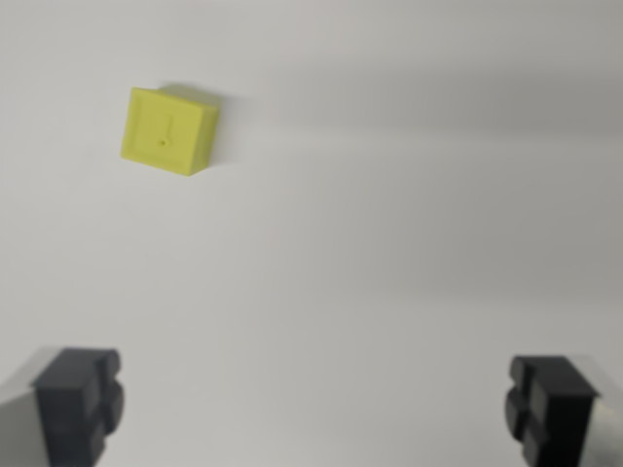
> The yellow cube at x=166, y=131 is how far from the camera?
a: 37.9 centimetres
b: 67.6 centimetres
a
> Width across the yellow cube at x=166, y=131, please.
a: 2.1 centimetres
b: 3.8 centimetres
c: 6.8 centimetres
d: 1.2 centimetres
c
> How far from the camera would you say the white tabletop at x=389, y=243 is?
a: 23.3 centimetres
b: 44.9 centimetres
b
